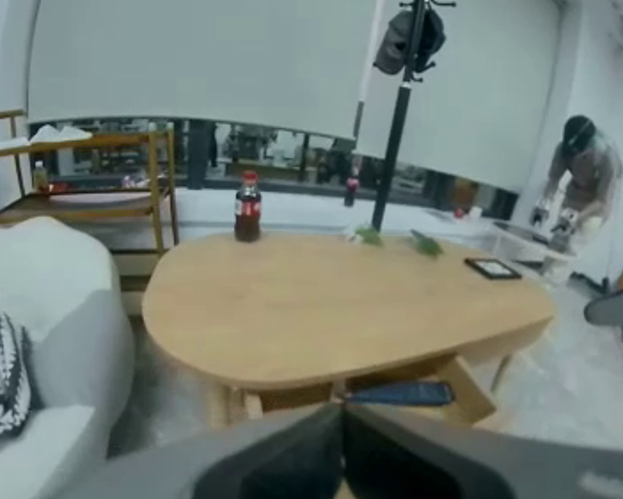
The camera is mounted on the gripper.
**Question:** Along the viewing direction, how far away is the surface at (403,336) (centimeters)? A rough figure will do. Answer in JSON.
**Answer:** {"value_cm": 36}

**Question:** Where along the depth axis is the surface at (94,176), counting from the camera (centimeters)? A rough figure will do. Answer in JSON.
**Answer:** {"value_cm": 120}

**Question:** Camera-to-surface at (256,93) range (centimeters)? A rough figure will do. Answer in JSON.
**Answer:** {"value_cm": 117}

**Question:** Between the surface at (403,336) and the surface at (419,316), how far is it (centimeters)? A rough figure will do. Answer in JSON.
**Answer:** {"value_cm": 7}

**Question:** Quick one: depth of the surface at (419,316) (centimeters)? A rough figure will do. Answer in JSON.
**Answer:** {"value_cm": 41}

